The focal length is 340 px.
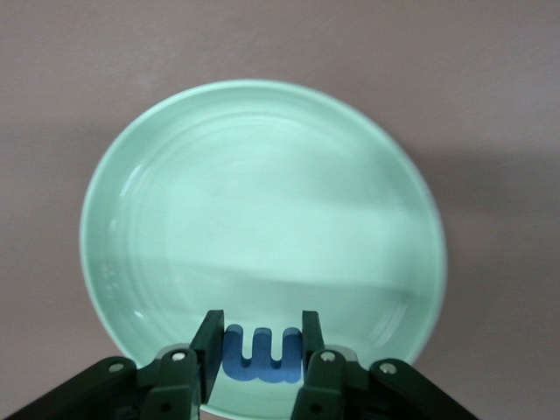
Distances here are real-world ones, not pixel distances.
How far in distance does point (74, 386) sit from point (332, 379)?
7.7cm

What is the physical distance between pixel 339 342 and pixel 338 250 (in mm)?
60

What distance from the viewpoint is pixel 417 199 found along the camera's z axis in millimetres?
163

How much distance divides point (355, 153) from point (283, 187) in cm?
4.4

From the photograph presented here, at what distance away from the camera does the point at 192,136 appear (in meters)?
0.188

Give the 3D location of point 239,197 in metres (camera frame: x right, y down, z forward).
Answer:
(-0.025, -0.009, 0.197)

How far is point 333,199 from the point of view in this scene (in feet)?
0.622

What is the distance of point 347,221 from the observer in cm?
19.1

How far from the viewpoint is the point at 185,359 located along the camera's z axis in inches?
4.56

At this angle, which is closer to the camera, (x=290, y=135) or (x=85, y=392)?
(x=85, y=392)

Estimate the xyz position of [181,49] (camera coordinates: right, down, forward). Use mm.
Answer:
(-56, -91, 186)

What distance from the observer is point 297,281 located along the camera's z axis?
0.205 m

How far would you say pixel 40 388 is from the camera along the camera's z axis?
0.864ft

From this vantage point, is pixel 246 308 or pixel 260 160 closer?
pixel 260 160

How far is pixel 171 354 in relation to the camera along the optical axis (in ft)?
0.388

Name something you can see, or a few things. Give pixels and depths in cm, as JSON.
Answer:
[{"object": "green plate", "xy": [262, 210], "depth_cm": 19.7}]

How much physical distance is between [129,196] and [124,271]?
4.9 cm

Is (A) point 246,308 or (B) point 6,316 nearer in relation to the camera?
(A) point 246,308
